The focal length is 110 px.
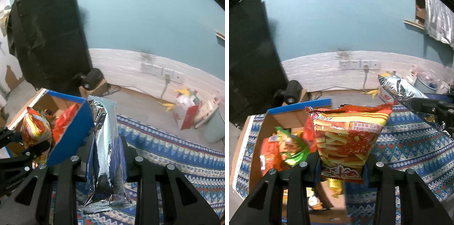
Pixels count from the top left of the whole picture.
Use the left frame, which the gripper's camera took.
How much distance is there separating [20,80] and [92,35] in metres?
2.169

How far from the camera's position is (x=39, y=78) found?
2.144ft

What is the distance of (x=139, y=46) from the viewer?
0.635 meters

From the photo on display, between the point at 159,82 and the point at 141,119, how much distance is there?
1.096 ft

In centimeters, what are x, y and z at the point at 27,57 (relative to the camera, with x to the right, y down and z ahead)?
(-60.7, -39.8, 50.5)

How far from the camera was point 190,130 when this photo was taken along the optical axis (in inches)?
27.01

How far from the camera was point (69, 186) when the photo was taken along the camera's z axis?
4.7cm

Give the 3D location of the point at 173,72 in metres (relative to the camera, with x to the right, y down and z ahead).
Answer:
(0.443, -0.287, 0.645)

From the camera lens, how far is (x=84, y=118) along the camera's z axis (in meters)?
0.322

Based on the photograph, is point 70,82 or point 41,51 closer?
point 41,51

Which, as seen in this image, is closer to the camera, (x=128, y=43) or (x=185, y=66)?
(x=185, y=66)

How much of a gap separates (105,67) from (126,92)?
1.035ft

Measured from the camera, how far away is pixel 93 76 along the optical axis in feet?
3.015

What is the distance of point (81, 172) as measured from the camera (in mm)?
65

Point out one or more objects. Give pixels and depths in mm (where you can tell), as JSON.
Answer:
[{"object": "cloth", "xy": [180, 155], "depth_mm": 272}, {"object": "box", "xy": [71, 128], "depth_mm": 268}, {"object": "silver foil packet", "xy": [106, 147], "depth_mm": 102}, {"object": "chip bag", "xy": [35, 128], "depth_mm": 117}, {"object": "pale blue bucket", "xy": [218, 126]}]

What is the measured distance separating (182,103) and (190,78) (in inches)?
9.17

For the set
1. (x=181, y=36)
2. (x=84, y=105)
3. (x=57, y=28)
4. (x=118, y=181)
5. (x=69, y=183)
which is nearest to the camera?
(x=69, y=183)

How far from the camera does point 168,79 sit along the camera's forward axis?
710mm
